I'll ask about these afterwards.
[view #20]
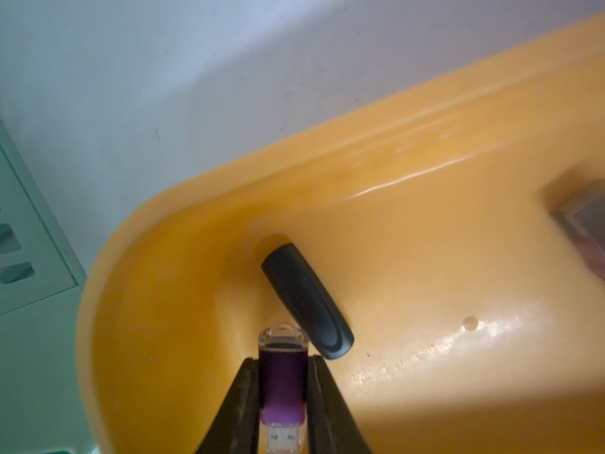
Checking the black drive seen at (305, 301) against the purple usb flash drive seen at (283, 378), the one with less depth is the purple usb flash drive.
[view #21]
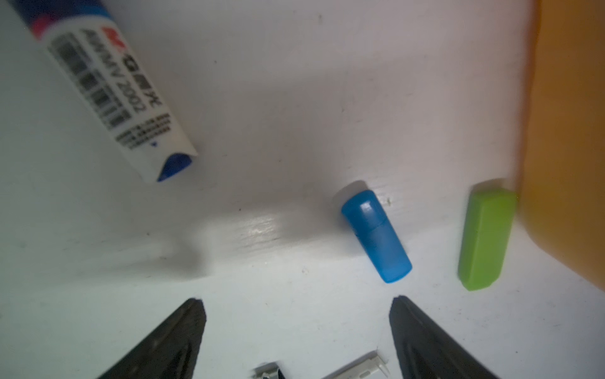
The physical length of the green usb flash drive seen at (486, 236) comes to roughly 6 centimetres.
